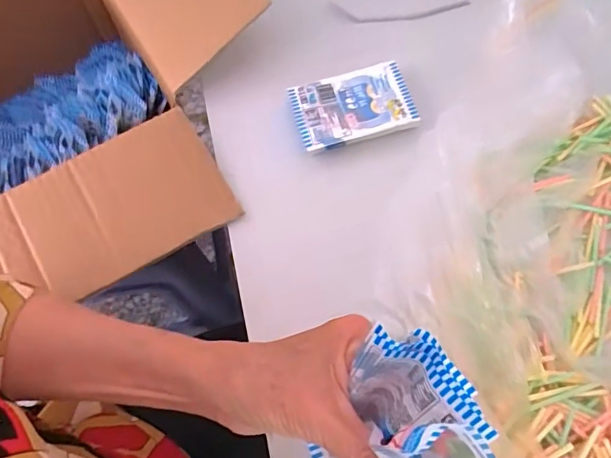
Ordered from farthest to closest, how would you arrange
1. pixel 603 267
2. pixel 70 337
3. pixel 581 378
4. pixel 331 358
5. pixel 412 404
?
1. pixel 603 267
2. pixel 581 378
3. pixel 70 337
4. pixel 331 358
5. pixel 412 404

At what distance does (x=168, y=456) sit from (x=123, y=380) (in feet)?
0.554

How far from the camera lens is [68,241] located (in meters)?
0.406

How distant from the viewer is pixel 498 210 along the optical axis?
15.50 inches

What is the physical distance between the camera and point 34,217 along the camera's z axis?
1.348ft

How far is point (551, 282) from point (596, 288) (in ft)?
0.130

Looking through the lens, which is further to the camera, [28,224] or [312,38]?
[312,38]

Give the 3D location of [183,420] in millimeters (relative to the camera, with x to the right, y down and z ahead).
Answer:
(-111, 173, 447)

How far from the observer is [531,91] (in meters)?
0.489

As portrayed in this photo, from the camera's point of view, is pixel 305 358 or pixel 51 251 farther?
pixel 51 251

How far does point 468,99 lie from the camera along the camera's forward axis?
0.503 m

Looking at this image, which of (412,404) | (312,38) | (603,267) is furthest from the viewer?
(312,38)

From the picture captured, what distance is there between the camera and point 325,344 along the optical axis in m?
0.256

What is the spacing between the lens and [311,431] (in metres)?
0.234

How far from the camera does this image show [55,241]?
0.406 m

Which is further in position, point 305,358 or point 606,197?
point 606,197

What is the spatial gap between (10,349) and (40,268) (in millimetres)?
121

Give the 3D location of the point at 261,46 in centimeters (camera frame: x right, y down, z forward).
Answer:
(-4.2, -17.5, 47.3)

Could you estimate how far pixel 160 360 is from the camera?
0.902 feet

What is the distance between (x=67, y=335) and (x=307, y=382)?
0.498 ft

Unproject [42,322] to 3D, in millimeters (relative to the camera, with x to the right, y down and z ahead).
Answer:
(-159, 56, 298)

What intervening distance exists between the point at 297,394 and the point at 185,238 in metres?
0.209

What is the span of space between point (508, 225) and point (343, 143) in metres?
0.154
